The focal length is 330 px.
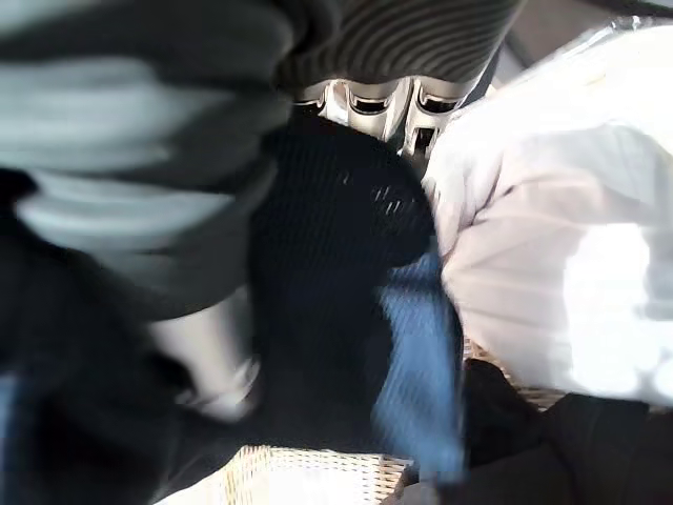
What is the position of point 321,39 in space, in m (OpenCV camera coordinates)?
(0.000, -0.045, 0.065)

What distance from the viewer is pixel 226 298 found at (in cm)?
7.9

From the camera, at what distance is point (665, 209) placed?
0.593ft

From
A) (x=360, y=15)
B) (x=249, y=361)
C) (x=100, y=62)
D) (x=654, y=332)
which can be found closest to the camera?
(x=100, y=62)

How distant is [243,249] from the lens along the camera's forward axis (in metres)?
0.075

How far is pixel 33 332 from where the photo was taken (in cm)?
7.0

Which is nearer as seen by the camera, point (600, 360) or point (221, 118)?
point (221, 118)

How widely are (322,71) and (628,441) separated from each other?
26.4cm

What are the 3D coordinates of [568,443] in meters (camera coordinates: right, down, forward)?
(0.161, 0.113, 0.215)

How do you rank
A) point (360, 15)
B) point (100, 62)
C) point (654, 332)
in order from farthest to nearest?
1. point (654, 332)
2. point (360, 15)
3. point (100, 62)

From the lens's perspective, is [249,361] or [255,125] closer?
[255,125]

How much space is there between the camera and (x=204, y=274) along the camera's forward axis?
0.071 metres

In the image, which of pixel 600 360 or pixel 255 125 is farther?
pixel 600 360

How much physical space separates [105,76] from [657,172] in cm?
25.9

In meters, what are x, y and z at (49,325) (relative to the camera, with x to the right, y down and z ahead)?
(-0.059, 0.012, 0.072)

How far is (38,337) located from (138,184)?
0.146ft

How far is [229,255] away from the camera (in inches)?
2.81

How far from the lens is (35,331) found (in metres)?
0.070

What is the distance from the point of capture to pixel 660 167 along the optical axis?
18.2 cm

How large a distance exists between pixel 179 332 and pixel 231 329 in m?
0.012

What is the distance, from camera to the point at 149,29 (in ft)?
0.131

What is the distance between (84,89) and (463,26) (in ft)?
0.230
